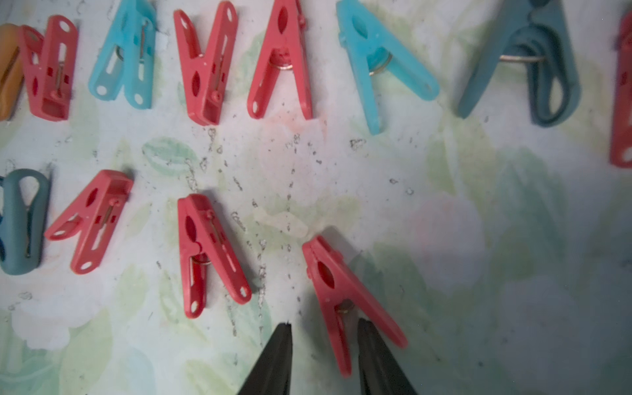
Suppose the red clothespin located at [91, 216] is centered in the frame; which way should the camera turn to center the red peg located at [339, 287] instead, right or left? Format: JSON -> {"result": "right"}
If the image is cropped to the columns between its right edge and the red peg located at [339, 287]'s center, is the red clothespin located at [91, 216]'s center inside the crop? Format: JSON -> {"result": "no"}
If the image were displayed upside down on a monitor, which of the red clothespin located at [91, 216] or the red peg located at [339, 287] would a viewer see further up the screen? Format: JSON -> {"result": "the red peg"}
